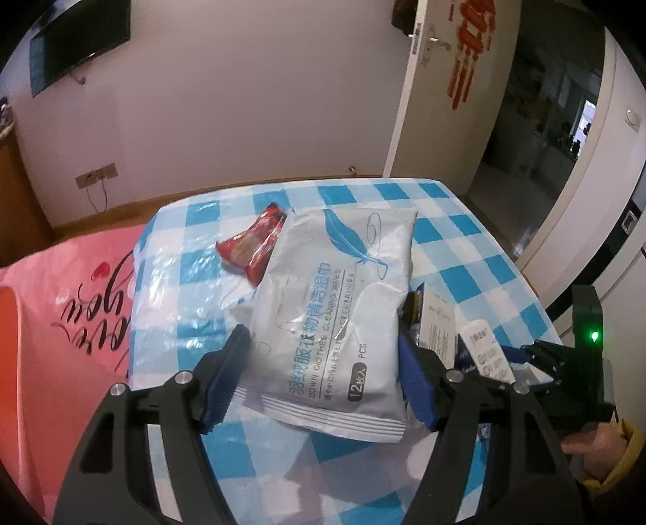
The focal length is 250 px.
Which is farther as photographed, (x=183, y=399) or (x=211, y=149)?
(x=211, y=149)

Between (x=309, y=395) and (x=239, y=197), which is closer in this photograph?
(x=309, y=395)

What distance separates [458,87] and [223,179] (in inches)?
56.16

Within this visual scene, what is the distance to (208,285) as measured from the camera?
0.276 m

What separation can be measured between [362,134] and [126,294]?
1.449m

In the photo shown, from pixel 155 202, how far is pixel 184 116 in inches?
22.65

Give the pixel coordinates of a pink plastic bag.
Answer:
(69,315)

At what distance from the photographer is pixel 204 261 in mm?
298

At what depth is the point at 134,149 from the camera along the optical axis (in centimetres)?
97.9

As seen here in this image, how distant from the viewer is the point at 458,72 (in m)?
0.810

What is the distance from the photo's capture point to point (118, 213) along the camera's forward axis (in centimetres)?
119.4

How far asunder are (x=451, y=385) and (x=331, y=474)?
6.90 inches

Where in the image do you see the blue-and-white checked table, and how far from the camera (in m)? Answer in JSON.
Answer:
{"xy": [464, 242], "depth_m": 0.376}

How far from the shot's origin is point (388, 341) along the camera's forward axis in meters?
0.111

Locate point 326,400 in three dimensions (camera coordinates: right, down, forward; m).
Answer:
(0.003, 0.060, 0.098)

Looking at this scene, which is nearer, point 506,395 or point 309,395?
point 506,395

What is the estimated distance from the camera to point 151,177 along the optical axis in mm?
1148

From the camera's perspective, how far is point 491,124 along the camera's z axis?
126.3 cm

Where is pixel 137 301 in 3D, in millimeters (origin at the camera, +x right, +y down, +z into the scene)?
(-228, 47, 247)

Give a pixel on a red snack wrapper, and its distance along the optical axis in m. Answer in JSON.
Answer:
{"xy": [259, 246], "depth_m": 0.294}
